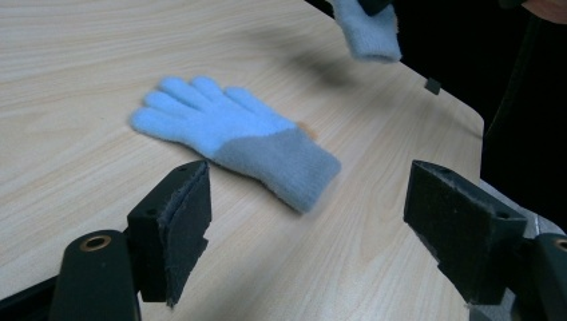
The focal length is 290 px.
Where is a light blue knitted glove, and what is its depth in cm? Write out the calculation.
Location: (215, 119)
Endpoints: (154, 91), (331, 180)
Size in the image = √((331 − 154)² + (180 − 91)²) = 198 px
True size ≈ 13.1 cm
Distance = focal length × true size / size in the image = 290 × 13.1 / 198 = 19.2 cm
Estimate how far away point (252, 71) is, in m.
0.27
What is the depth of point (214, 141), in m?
0.17
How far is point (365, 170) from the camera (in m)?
0.23
